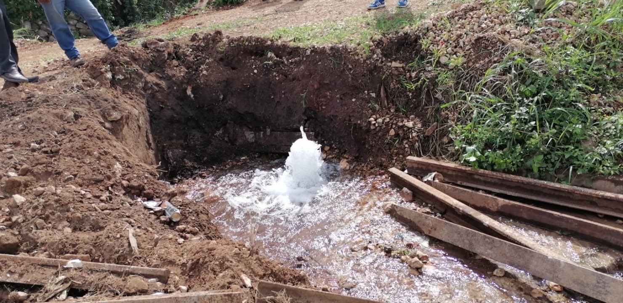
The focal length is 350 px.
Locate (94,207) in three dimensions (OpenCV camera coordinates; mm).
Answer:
(-1813, 465, 2889)

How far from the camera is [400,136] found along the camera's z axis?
462cm

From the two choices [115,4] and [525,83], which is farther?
[115,4]

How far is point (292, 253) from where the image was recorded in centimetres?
351

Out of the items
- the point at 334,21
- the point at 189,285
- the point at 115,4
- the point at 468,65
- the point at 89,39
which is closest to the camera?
the point at 189,285

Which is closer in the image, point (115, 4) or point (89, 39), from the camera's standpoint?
point (89, 39)

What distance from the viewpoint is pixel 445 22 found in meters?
4.82

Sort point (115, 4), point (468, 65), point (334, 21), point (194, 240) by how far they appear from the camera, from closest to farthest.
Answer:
point (194, 240) < point (468, 65) < point (334, 21) < point (115, 4)

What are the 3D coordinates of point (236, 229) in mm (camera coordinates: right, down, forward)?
(-876, 916, 4062)

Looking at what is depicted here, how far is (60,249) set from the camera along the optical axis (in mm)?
2496

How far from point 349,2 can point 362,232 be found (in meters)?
5.10

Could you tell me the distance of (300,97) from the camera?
5344 mm

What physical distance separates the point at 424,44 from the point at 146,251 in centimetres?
409

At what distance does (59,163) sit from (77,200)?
682 mm

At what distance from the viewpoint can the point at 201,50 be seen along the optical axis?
223 inches

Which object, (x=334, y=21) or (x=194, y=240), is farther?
(x=334, y=21)

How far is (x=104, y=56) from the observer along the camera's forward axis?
197 inches

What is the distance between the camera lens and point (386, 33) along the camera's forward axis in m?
5.02

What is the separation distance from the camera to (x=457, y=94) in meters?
4.32

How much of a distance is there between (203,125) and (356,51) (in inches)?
107

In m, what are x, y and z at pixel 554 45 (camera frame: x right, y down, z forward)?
(2.87, -1.26, 4.10)

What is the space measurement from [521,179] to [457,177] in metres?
0.62

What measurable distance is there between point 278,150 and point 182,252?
315 centimetres
